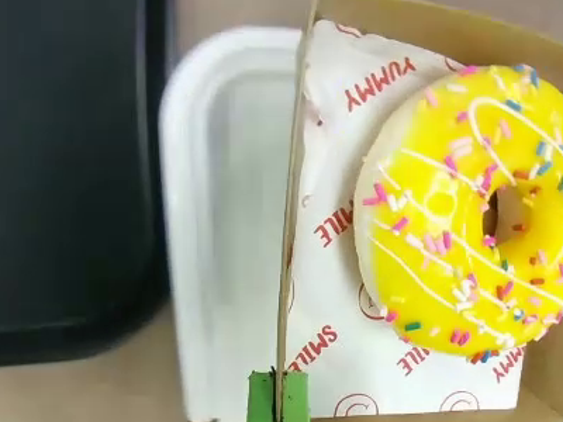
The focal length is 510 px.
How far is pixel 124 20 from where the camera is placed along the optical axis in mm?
219

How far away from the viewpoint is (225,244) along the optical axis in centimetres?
24.5

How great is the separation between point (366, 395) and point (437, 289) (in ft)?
0.177

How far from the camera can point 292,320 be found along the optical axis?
15.1cm

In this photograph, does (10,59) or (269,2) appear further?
(269,2)

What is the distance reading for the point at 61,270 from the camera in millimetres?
223

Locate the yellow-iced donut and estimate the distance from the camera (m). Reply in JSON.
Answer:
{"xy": [480, 211], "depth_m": 0.129}

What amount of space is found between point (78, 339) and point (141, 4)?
159 mm

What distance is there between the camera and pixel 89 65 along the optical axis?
0.710ft

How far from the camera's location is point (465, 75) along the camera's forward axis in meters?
0.128

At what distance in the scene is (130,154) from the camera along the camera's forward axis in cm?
22.8

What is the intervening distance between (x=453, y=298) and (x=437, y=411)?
2.39 inches

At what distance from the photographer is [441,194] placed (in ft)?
0.406

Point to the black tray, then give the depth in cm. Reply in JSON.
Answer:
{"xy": [3, 109], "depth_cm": 20.5}

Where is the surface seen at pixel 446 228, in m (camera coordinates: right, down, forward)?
(0.042, 0.004, 0.125)

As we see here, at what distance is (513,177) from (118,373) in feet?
0.665

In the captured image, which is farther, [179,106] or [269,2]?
[269,2]

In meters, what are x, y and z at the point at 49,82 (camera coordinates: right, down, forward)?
(-0.106, -0.060, 0.211)

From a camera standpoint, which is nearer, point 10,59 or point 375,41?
point 375,41
